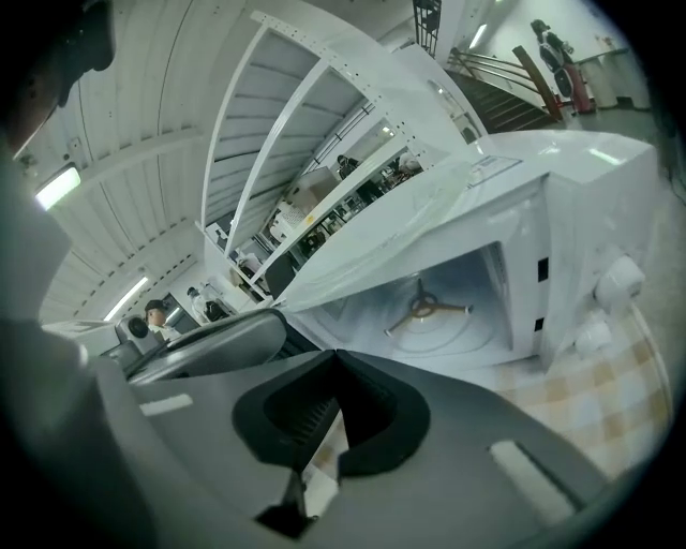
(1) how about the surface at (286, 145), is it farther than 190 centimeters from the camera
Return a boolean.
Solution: False
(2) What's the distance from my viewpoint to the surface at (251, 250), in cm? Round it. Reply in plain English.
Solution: The estimated depth of the surface at (251, 250) from the camera is 482 centimeters.
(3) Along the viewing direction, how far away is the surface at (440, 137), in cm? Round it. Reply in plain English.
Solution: Measured from the camera, the surface at (440, 137) is 60 centimeters away.
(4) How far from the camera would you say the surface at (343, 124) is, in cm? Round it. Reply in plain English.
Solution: The surface at (343, 124) has a depth from the camera of 90 centimeters.
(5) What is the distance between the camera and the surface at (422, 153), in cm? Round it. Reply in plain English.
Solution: The distance between the lens and the surface at (422, 153) is 44 centimeters.
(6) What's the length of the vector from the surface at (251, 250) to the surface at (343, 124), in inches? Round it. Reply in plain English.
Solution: A straight line from the surface at (251, 250) to the surface at (343, 124) would be 192 inches long.
